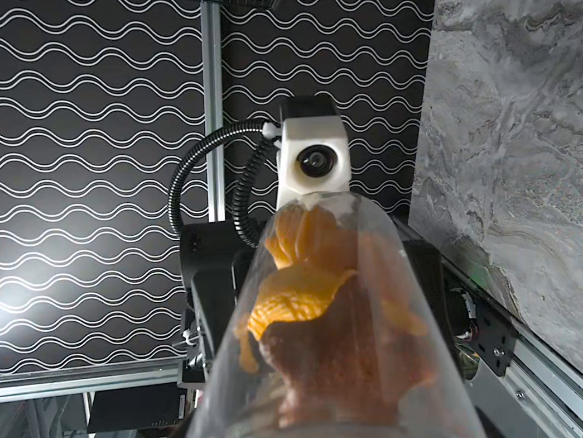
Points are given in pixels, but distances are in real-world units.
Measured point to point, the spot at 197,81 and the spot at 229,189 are 19 centimeters apart.
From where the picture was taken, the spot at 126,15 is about 63 centimeters away.
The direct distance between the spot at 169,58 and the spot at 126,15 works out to 8 centimeters.
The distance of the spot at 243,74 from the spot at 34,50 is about 31 centimeters.
